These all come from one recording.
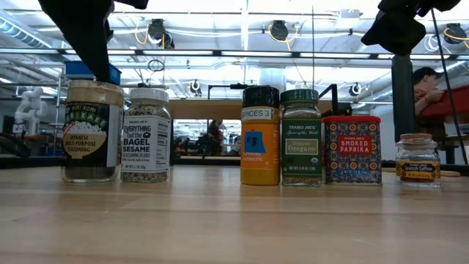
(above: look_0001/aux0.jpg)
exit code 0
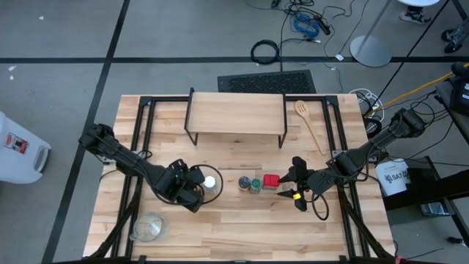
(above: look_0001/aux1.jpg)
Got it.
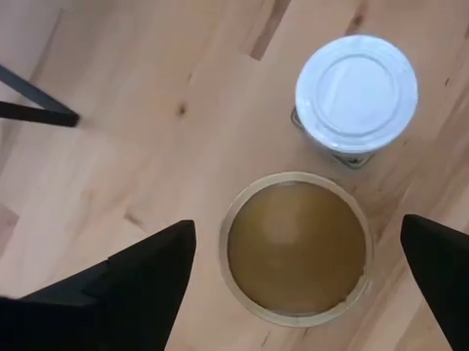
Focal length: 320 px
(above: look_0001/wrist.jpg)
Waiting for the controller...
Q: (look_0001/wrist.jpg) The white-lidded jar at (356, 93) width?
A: 0.046 m
